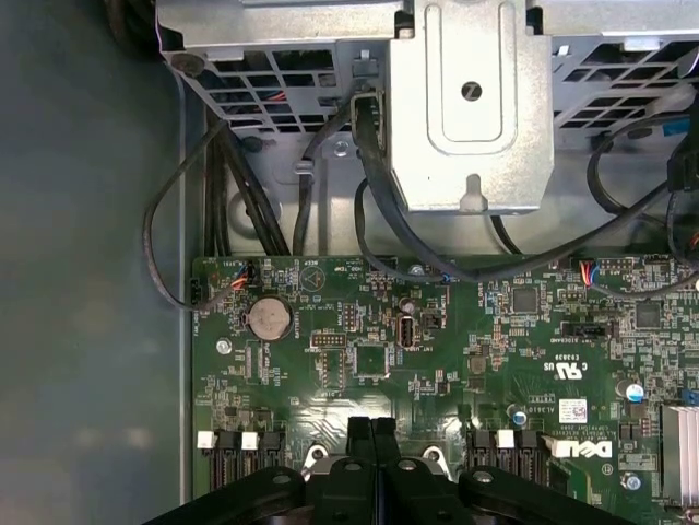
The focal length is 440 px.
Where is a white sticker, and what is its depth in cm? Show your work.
Location: (571, 409)
Opposite edges: (559, 411), (587, 411)
Span in pixels = 587 - 559 = 28 px
Physical span ≈ 1.3 cm
Depth = focal length × physical span / span in pixels = 440 × 1.3 / 28 = 20.4 cm
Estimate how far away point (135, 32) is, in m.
0.149
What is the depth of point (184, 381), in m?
0.209
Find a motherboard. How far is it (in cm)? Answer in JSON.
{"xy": [547, 380], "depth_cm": 20.6}
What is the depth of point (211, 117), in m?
0.214
